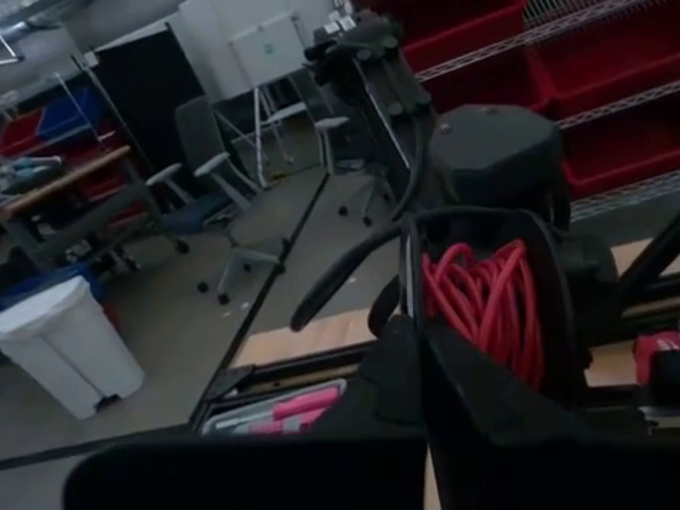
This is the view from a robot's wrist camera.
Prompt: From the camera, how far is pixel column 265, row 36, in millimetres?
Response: About 4740 millimetres

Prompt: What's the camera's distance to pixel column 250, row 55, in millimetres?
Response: About 4838 millimetres

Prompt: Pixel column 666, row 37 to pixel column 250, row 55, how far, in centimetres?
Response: About 409.4 centimetres

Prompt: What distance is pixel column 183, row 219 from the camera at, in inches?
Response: About 118.5 inches

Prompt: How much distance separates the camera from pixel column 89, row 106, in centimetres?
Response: About 487.6 centimetres

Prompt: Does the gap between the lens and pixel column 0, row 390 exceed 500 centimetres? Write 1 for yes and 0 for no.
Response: 0

